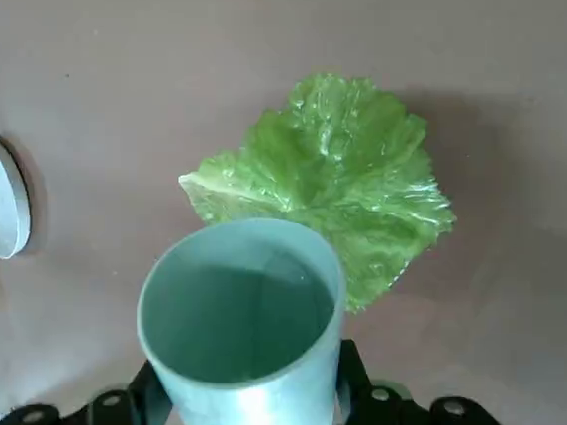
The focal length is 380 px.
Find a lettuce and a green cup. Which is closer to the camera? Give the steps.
Lettuce: at (348, 165), depth ≈ 19.7 cm
Green cup: at (250, 414), depth ≈ 10.5 cm
Compare the depths: 10.5 < 19.7
Closer to the camera: green cup
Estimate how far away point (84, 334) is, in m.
0.526
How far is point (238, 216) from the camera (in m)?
0.248
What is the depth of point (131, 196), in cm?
39.5
